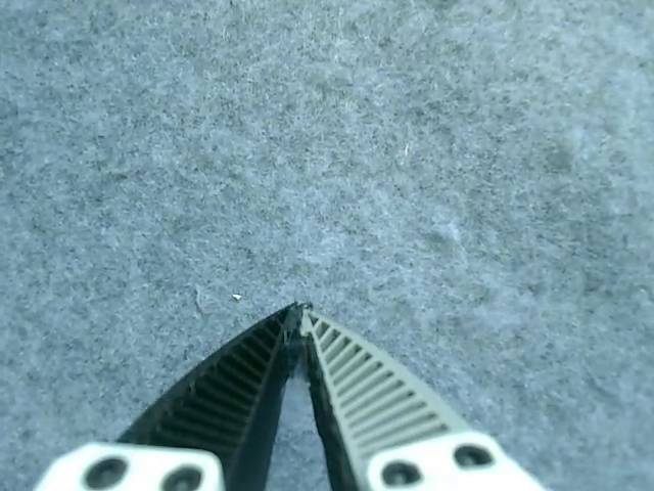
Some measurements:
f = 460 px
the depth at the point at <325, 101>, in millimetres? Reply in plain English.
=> The z-distance from the camera to the point at <325, 101> is 163 millimetres.
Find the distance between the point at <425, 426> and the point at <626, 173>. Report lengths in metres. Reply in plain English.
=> The Euclidean distance from the point at <425, 426> to the point at <626, 173> measures 0.120 metres.
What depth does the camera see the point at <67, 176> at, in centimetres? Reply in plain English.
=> Measured from the camera, the point at <67, 176> is 17.1 centimetres away.
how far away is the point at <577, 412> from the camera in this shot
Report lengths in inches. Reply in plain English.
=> The point at <577, 412> appears at a camera distance of 6.0 inches.
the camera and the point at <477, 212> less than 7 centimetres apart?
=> nope
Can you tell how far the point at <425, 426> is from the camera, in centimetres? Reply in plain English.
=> Seen from the camera, the point at <425, 426> lies at a depth of 8.3 centimetres.
